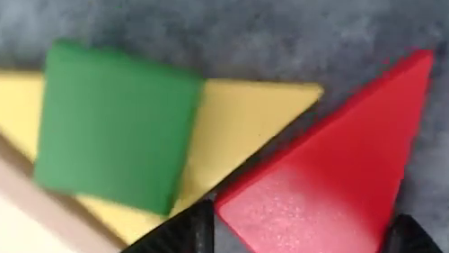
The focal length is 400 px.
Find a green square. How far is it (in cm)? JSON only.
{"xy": [118, 110], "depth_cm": 9.5}
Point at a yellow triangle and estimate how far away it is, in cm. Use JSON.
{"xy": [241, 113], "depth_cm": 10.6}
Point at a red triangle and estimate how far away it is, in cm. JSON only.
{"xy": [312, 209], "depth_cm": 11.1}
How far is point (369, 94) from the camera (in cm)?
9.9
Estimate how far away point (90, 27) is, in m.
0.107
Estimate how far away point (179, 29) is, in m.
0.105
